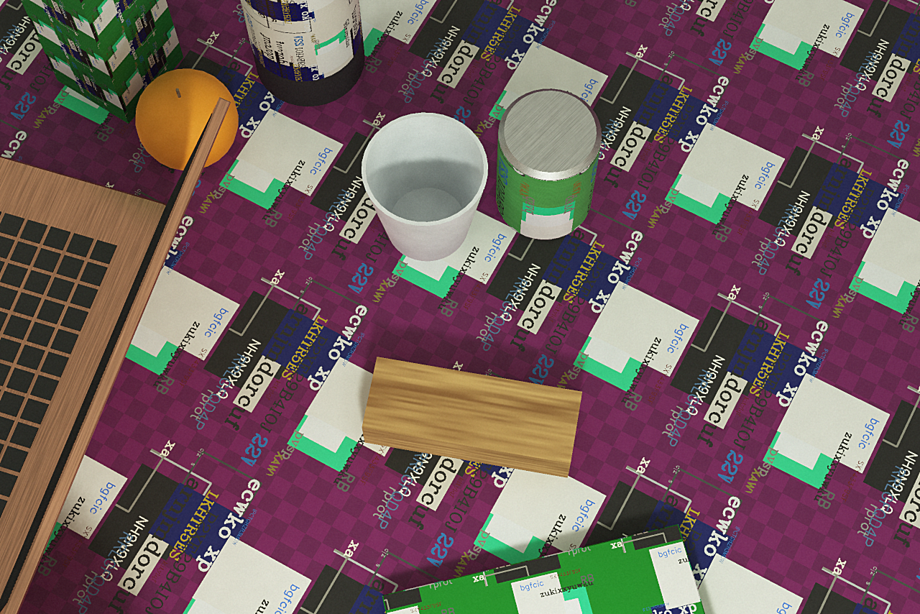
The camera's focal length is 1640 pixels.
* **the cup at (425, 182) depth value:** 4.1 ft
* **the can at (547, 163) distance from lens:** 3.8 ft
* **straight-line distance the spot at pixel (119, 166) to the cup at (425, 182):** 0.8 ft
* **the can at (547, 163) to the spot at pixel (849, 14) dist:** 1.1 ft
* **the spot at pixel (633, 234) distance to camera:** 4.1 ft
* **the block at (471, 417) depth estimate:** 3.8 ft
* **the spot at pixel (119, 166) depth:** 4.2 ft
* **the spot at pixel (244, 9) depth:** 4.0 ft
